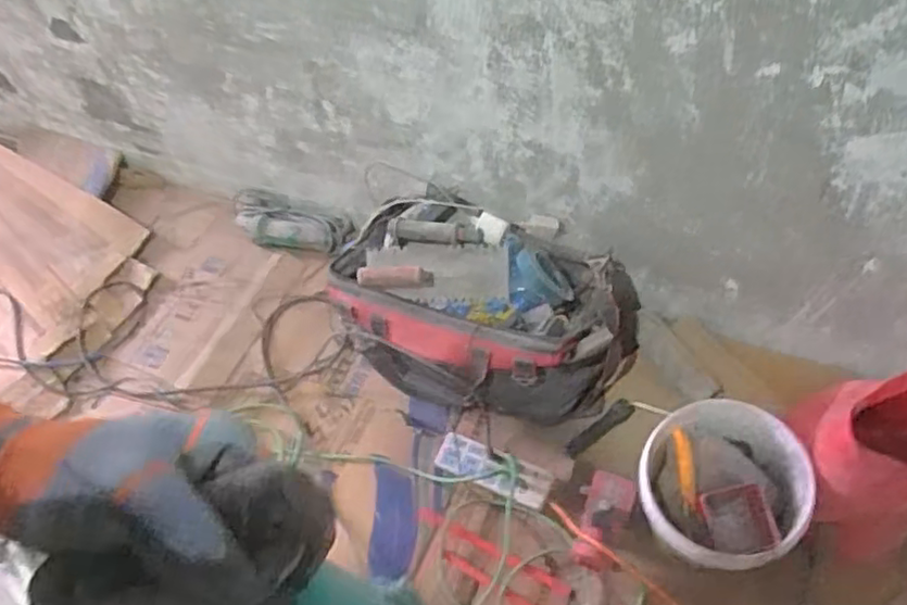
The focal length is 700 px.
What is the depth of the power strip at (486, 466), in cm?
136.5
